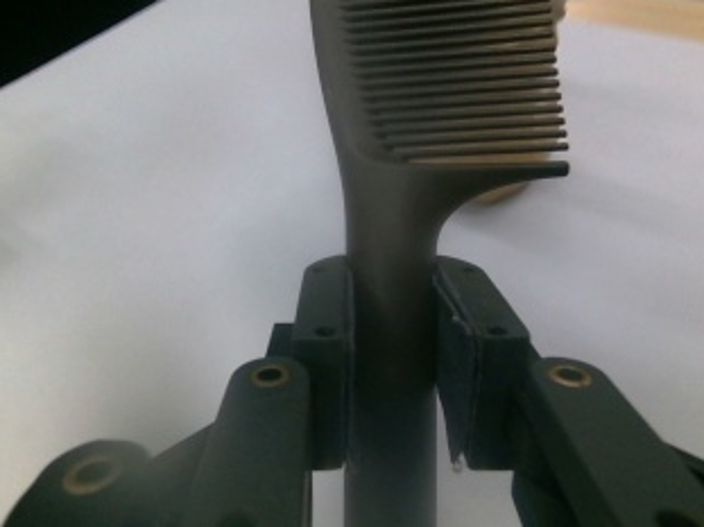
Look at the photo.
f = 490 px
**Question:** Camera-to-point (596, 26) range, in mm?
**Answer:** about 329 mm

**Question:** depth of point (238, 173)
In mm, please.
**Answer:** about 291 mm

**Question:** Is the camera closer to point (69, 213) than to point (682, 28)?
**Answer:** yes

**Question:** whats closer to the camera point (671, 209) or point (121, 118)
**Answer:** point (671, 209)

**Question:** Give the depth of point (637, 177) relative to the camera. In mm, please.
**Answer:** about 236 mm

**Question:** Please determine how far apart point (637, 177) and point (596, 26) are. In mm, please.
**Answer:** about 152 mm

